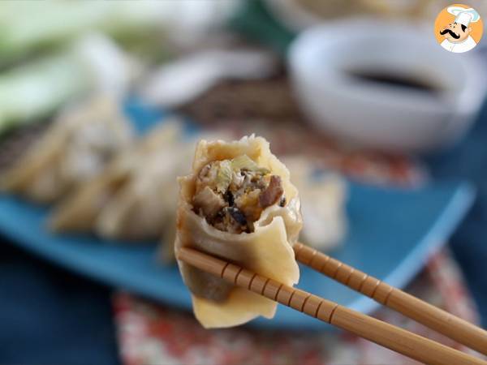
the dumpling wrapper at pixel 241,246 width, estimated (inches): 1.4
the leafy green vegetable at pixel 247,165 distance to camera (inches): 14.1
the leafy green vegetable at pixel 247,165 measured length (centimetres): 1.3
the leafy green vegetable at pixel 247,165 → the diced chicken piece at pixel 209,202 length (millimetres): 17
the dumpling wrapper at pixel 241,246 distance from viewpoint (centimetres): 35.3
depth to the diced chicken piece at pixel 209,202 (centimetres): 35.4
